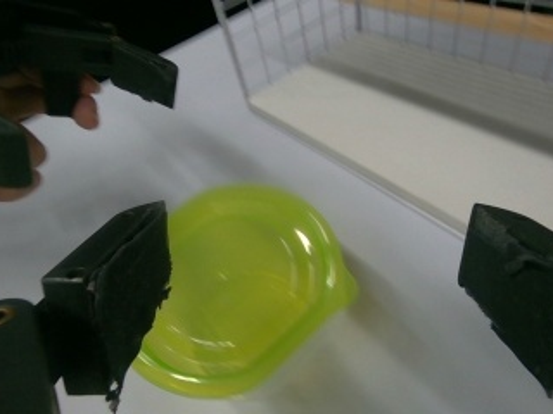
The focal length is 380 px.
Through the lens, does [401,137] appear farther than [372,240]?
Yes

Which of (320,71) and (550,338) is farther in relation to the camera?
(320,71)

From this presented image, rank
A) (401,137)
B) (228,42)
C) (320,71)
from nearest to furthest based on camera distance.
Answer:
(401,137)
(228,42)
(320,71)

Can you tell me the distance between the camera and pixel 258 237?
7.07 inches

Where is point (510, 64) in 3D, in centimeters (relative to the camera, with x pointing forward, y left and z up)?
(29.7, -18.7, 11.4)

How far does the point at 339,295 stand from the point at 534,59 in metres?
0.288

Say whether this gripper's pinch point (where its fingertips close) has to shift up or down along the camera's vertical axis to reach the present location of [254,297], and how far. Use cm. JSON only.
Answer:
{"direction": "down", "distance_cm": 3.3}

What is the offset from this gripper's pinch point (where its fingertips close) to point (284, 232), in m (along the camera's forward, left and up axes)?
(0.065, 0.006, -0.005)

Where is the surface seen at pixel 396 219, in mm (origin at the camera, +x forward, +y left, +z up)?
(243, -78, -8)

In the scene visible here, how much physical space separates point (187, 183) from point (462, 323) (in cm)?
22.1

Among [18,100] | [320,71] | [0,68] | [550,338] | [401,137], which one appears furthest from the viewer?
[320,71]

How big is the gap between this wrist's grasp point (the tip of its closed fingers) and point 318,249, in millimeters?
54

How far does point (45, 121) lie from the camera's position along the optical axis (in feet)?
1.443

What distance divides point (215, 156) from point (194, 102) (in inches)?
4.00

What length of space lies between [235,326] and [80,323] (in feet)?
0.320

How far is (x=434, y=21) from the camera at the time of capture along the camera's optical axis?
15.76 inches

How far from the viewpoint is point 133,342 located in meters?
0.076

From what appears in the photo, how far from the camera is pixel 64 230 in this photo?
0.992ft

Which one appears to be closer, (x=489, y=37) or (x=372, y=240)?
(x=372, y=240)

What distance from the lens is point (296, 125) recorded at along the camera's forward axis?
310 millimetres

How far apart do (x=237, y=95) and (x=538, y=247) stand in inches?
13.86

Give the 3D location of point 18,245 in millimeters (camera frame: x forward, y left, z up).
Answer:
(301, 208, -31)

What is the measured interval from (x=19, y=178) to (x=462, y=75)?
1.040 ft

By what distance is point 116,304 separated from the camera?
2.74 inches

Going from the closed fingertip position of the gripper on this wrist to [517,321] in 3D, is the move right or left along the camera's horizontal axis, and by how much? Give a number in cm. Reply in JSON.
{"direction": "right", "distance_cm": 3.9}

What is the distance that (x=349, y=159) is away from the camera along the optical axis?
272 mm

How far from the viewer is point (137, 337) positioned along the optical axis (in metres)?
0.077
